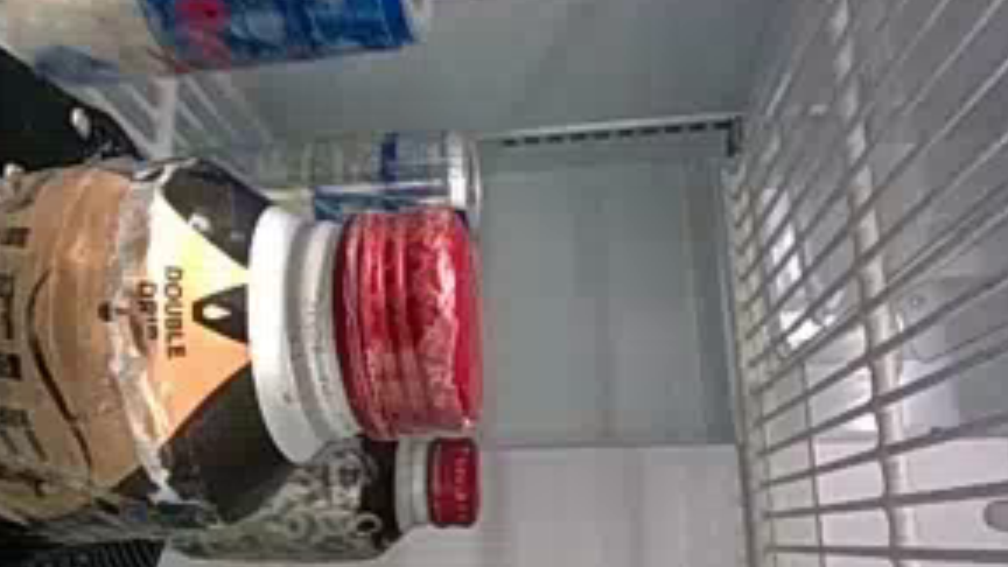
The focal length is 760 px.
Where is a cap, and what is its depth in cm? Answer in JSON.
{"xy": [411, 348], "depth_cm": 11.5}
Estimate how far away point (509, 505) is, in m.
0.447
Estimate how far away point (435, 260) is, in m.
0.117
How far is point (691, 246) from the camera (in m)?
0.470
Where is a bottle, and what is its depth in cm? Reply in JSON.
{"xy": [96, 341], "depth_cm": 11.2}
